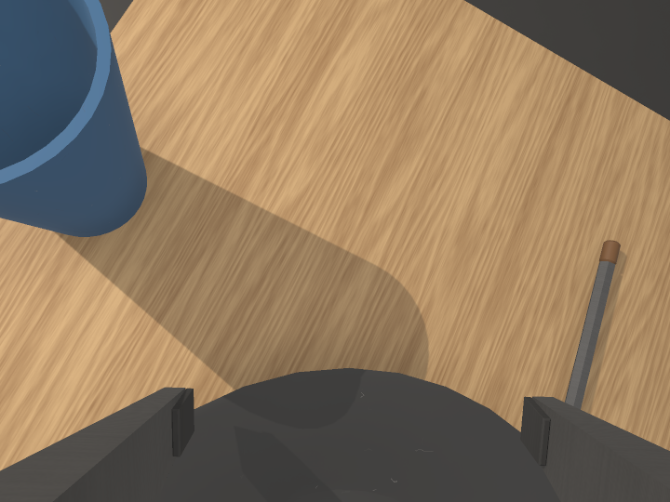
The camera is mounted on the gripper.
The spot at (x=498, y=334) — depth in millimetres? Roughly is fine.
224
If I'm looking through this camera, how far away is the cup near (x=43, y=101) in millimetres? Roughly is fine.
177
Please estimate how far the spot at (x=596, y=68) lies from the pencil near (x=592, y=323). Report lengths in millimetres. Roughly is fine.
140
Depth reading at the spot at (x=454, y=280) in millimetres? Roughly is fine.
224
